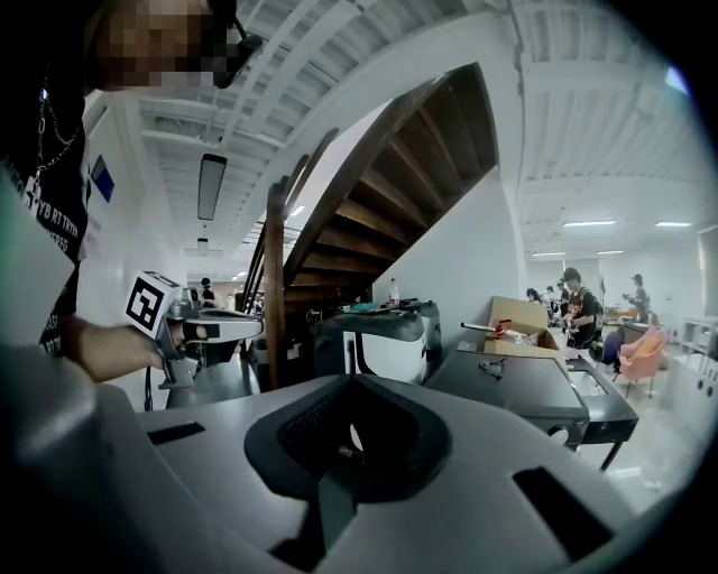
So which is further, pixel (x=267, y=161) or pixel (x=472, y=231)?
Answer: Pixel (x=472, y=231).
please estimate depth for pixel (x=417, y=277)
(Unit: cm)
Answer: About 199 cm.
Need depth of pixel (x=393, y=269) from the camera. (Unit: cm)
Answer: About 217 cm.
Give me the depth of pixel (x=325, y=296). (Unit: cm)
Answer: About 213 cm.
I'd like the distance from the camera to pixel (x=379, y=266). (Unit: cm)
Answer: About 222 cm.
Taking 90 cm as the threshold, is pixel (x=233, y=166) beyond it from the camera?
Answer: Yes.
